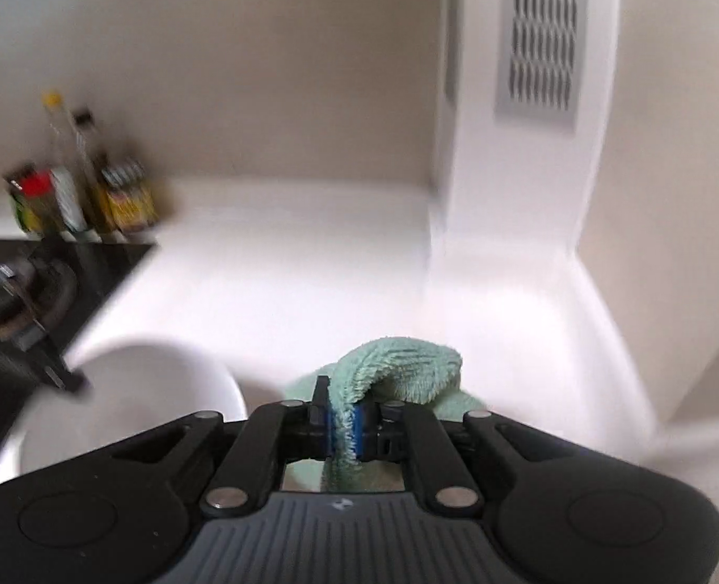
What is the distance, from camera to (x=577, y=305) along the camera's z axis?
1.125 feet

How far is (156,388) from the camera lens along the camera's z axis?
9.80 inches

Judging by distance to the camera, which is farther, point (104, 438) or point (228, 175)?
point (228, 175)

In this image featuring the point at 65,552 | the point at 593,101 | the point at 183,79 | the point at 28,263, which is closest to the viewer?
the point at 65,552

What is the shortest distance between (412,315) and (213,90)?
1.297ft

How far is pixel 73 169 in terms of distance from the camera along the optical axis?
17.61 inches

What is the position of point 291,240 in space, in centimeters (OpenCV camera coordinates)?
(-8.2, -6.3, 47.3)

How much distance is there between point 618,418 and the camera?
0.785 ft

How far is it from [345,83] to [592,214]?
0.326 metres

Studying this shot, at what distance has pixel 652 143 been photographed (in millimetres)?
229

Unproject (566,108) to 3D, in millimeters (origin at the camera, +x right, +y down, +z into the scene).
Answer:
(191, -166, 295)

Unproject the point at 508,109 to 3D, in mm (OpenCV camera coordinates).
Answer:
(135, -163, 308)

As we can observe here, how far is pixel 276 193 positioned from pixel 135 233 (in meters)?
0.211

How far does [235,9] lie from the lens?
38.7cm

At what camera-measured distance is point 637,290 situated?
0.257 meters

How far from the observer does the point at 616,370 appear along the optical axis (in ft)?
0.843

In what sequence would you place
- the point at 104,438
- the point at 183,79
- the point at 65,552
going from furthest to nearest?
the point at 183,79 → the point at 104,438 → the point at 65,552

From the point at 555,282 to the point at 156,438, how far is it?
0.408 m

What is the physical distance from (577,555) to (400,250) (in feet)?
1.406

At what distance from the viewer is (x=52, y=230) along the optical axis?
1.360 ft

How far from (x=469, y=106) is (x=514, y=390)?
0.807ft

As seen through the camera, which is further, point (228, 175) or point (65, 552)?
point (228, 175)

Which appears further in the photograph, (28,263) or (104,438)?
(28,263)
